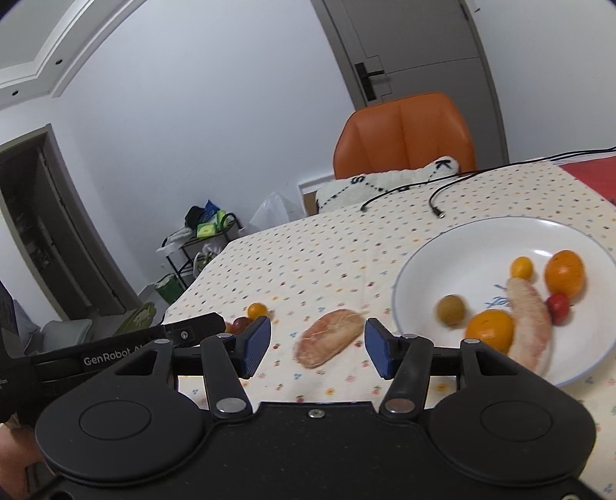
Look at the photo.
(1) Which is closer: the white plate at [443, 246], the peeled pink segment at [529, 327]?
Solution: the peeled pink segment
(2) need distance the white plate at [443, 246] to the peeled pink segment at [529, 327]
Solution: 14 cm
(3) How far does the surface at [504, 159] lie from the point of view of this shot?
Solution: 149 cm
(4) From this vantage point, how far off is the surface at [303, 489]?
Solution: 3 cm
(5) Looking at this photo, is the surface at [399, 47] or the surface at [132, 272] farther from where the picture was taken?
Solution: the surface at [132, 272]
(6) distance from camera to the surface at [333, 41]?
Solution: 131 cm
